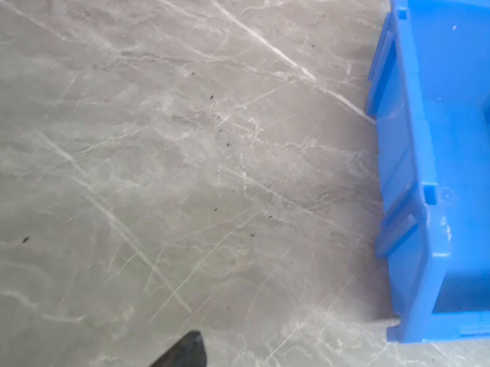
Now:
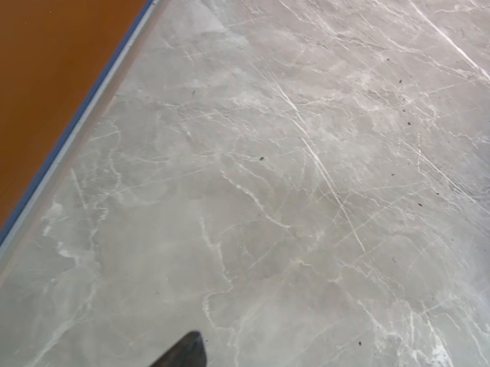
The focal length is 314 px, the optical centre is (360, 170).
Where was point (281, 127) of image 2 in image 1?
[51, 188]
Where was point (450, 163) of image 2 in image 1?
[280, 178]
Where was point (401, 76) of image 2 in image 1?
[212, 90]
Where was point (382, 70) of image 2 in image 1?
[187, 87]
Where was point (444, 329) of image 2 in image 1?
[295, 364]
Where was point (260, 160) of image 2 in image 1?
[24, 243]
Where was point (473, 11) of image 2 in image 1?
[285, 5]
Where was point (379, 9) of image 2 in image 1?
[173, 14]
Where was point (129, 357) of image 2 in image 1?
out of view
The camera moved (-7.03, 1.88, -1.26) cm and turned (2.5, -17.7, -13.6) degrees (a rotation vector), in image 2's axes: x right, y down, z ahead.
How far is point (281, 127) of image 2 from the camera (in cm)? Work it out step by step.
In image 1: (51, 188)
Lens distortion: small
With the camera's turn undone = (51, 188) rotated by (-2.5, 17.7, 13.6) degrees = (203, 148)
Disparity in x = 203 − 281 = -78 px
Pixels from centre = 203 − 360 = -157 px
Depth = (focal length × move right − pixels from centre × move ahead) ÷ disparity = (314 × (-7.03) − (-157) × (-1.26)) ÷ (-78) = (-2207.42 − 197.82) ÷ (-78) = -2405.24 ÷ (-78) = 30.8 cm
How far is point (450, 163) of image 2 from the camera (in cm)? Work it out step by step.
In image 1: (280, 178)
Lens distortion: small
With the camera's turn undone = (280, 178) rotated by (-2.5, 17.7, 13.6) degrees = (377, 184)
Disparity in x = 377 − 450 = -73 px
Pixels from centre = 377 − 360 = 17 px
Depth = (focal length × move right − pixels from centre × move ahead) ÷ disparity = (314 × (-7.03) − 17 × (-1.26)) ÷ (-73) = (-2207.42 − (-21.42)) ÷ (-73) = -2186 ÷ (-73) = 29.9 cm
